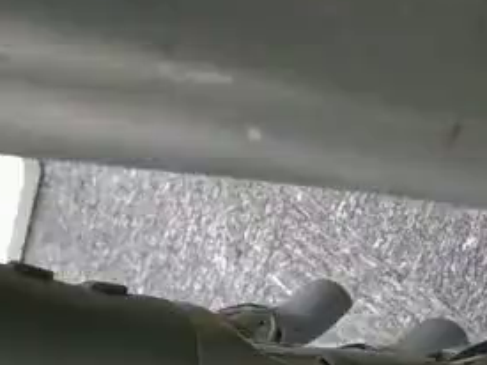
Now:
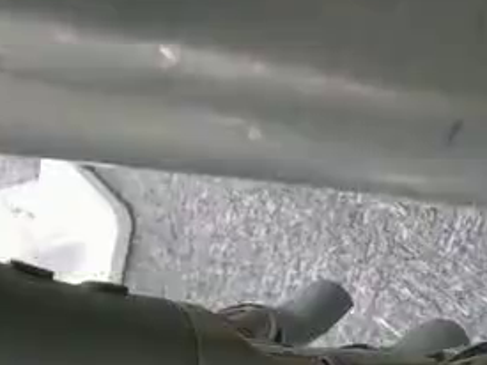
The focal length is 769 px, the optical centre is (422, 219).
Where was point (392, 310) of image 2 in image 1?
[285, 270]
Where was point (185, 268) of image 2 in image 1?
[91, 218]
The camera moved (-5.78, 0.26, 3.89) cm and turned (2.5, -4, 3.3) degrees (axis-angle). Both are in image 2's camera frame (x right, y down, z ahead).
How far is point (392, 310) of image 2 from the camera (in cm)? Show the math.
Match in image 1: (285, 270)
Lens distortion: small
Without the rotation = (285, 270) rotated by (-2.5, 4, -3.3) degrees = (343, 309)
Disparity in x = 343 − 392 = -49 px
Pixels from centre = 343 − 422 = -79 px
Depth = (focal length × move right − pixels from centre × move ahead) ÷ disparity = (769 × (-5.78) − (-79) × 3.89) ÷ (-49) = (-4444.82 − (-307.31)) ÷ (-49) = -4137.51 ÷ (-49) = 84.4 cm
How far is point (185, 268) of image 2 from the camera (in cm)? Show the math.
Match in image 1: (91, 218)
Lens distortion: small
Without the rotation = (91, 218) rotated by (-2.5, 4, -3.3) degrees = (154, 268)
Disparity in x = 154 − 185 = -31 px
Pixels from centre = 154 − 422 = -268 px
Depth = (focal length × move right − pixels from centre × move ahead) ÷ disparity = (769 × (-5.78) − (-268) × 3.89) ÷ (-31) = (-4444.82 − (-1042.52)) ÷ (-31) = -3402.3 ÷ (-31) = 109.8 cm
